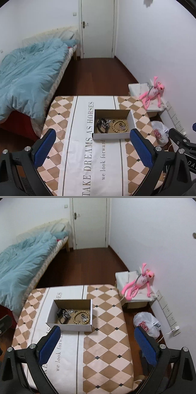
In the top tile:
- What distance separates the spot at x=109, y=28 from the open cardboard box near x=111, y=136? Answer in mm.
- 2429 millimeters
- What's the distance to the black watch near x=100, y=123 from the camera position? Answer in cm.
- 42.7 centimeters
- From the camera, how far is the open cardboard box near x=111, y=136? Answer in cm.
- 34.8 centimeters
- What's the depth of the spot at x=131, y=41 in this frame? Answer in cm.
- 136.2 centimeters
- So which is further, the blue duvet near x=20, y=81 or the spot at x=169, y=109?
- the spot at x=169, y=109
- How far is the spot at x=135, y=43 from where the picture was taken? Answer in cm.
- 125.2 centimeters
